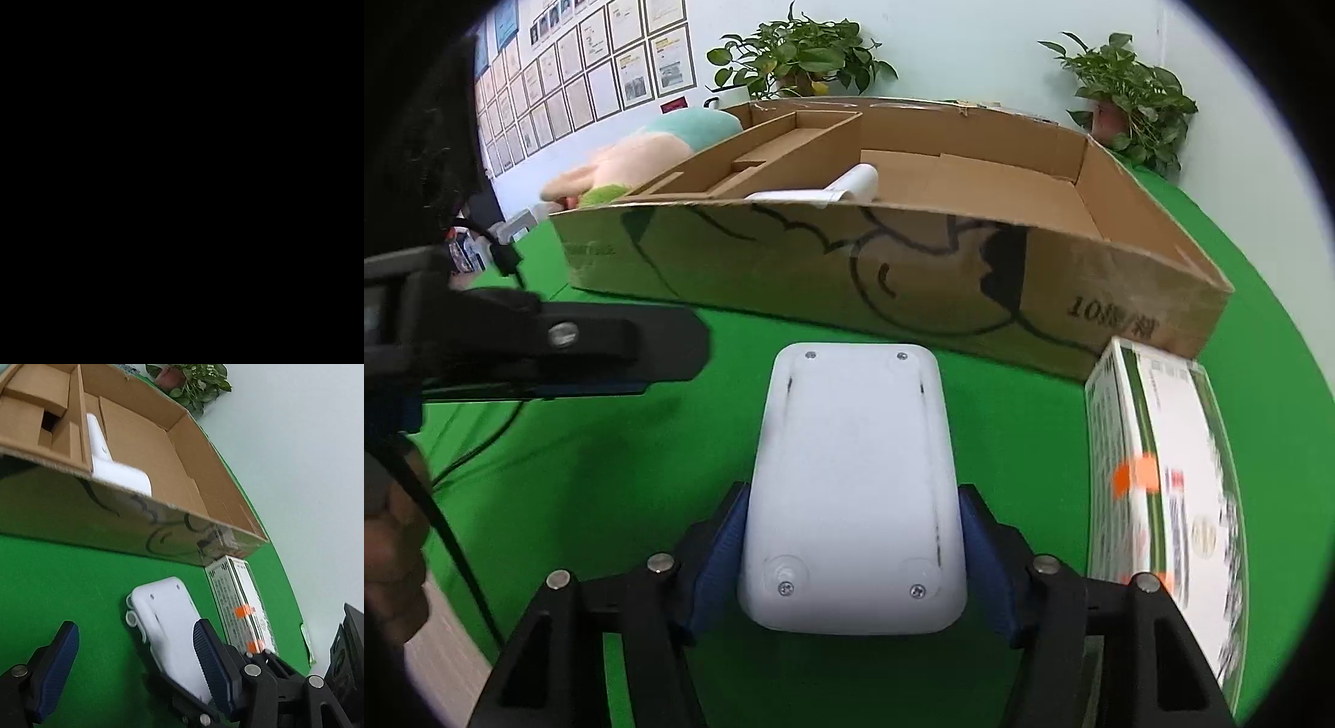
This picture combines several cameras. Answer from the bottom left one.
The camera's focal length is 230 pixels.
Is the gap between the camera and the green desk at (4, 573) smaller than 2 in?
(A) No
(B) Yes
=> (A) No
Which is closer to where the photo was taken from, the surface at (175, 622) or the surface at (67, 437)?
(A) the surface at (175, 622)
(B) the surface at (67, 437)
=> (B) the surface at (67, 437)
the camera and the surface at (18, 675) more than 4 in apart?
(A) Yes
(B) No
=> (B) No
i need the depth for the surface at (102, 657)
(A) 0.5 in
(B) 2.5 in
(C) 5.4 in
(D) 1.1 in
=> (C) 5.4 in
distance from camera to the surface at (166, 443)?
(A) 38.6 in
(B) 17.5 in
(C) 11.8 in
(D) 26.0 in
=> (B) 17.5 in
